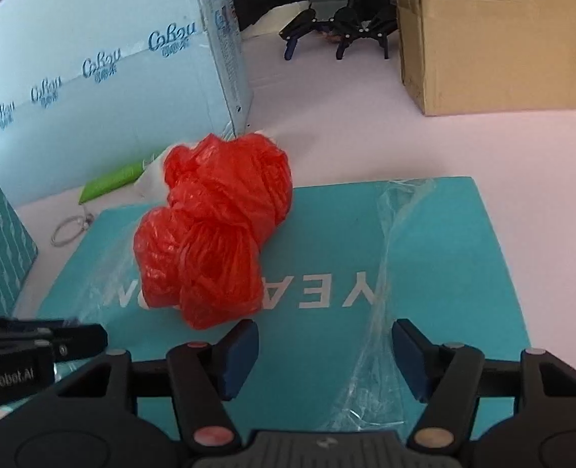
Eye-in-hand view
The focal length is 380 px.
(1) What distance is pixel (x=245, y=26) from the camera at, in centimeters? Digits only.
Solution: 84.5
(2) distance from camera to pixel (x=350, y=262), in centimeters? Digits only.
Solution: 20.0
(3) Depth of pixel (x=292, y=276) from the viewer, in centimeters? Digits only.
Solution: 20.2
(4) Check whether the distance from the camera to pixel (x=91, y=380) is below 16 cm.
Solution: Yes.
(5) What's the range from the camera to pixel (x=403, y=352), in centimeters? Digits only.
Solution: 10.8
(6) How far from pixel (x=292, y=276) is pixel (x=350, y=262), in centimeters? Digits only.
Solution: 3.2
